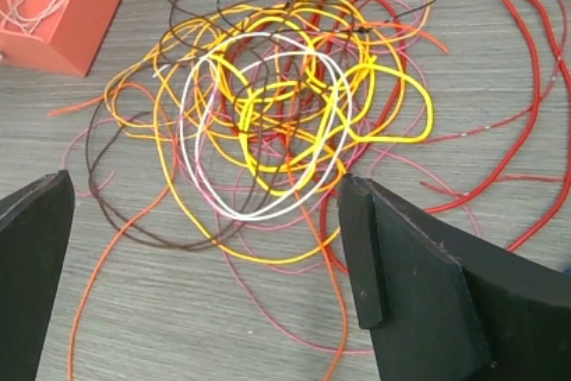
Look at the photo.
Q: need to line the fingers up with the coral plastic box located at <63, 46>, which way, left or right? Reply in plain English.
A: That's left.
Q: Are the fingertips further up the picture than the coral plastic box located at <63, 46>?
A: No.
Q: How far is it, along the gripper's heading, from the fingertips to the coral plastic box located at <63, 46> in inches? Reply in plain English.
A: Looks like 10.5 inches.
